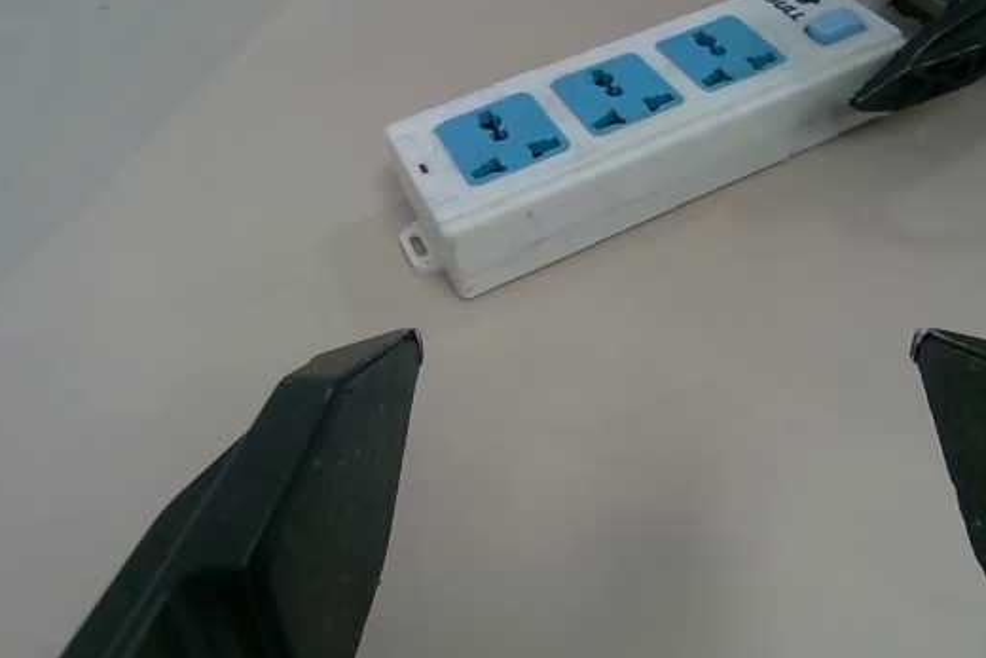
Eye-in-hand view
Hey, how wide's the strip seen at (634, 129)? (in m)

0.06 m.

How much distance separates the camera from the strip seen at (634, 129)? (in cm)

23 cm.

